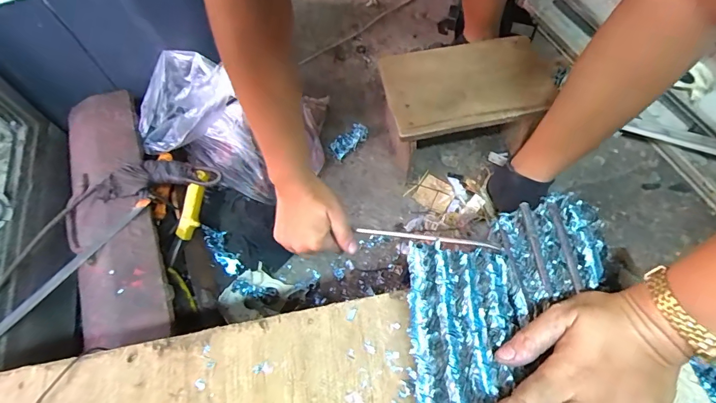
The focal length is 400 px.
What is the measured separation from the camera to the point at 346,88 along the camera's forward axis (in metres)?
0.903

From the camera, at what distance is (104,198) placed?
56.1 cm

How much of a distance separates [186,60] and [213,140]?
5.26 inches

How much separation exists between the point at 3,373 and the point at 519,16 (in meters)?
0.976

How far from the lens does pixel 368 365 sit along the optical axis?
324 mm

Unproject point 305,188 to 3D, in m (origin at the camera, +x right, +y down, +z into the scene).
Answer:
(-0.060, -0.015, 0.456)

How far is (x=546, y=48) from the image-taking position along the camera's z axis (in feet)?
3.080

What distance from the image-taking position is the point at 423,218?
734mm

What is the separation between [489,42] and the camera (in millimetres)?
745

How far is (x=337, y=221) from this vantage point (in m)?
0.458

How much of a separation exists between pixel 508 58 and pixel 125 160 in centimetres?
67.3

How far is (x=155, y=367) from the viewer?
33.0 cm

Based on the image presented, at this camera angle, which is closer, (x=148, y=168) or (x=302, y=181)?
(x=302, y=181)

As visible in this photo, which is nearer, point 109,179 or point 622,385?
point 622,385

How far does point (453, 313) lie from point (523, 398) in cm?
7.8

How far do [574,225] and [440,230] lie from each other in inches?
13.08

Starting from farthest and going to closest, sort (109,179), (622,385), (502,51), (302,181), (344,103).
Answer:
1. (344,103)
2. (502,51)
3. (109,179)
4. (302,181)
5. (622,385)

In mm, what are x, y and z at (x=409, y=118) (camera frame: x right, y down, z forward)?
(83, -135, 650)

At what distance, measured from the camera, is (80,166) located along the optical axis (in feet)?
1.956

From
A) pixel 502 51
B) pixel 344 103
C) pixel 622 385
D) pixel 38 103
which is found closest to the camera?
pixel 622 385

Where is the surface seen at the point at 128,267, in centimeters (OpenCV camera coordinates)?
(-30.2, 8.7, 52.4)

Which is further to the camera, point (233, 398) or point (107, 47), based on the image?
point (107, 47)

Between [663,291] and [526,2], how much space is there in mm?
929
